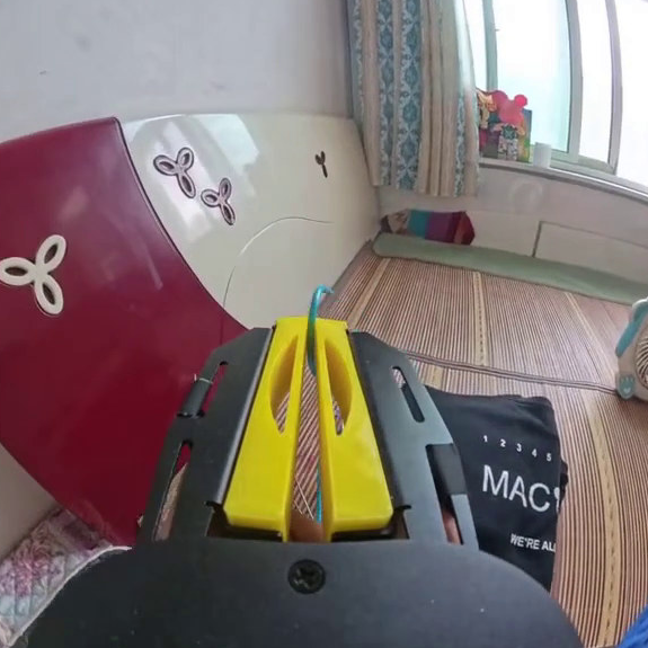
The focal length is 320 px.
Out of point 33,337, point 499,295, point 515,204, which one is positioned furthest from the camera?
point 515,204

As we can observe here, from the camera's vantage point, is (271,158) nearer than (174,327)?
No

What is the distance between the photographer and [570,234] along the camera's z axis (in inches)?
58.41

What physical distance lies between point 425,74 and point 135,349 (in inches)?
68.46

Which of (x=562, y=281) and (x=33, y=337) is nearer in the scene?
(x=33, y=337)

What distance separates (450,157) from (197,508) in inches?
71.15

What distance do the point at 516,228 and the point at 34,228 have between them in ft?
6.66

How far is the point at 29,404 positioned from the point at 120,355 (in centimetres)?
17.2

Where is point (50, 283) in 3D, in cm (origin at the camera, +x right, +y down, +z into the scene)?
(-39.2, -6.2, 35.0)

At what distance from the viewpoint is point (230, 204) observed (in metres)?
0.69

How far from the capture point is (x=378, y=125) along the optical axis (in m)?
1.51

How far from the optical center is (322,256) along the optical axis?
1.14m

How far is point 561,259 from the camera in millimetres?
1567

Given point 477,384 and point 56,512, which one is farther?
point 477,384

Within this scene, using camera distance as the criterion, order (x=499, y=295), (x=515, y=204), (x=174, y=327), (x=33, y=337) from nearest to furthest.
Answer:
(x=33, y=337)
(x=174, y=327)
(x=499, y=295)
(x=515, y=204)

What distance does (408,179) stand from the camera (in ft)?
5.35

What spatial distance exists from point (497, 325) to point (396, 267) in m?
0.60

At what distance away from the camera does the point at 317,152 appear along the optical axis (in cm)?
108.7

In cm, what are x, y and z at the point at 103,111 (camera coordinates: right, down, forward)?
(-40.6, -40.2, 42.4)

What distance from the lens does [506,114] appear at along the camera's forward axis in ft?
4.64

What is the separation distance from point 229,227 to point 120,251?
0.936 feet

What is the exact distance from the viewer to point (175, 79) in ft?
1.81

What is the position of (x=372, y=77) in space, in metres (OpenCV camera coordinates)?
(0.265, -1.295, 1.371)
